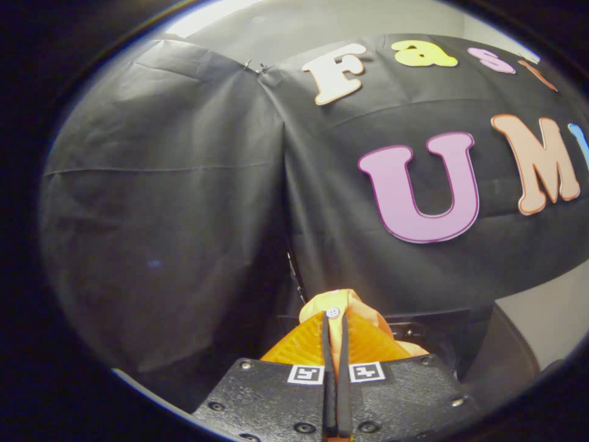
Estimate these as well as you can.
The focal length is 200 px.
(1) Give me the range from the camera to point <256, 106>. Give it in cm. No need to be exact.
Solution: I'd say 55 cm.
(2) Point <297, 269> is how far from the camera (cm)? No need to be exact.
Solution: It's about 55 cm away.
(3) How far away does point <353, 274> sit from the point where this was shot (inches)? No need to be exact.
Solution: Maybe 22 in.
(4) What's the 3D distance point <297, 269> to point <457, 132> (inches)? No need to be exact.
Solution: About 24 in apart.
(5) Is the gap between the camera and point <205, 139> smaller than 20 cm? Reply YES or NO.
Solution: NO
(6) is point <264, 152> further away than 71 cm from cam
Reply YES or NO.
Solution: NO
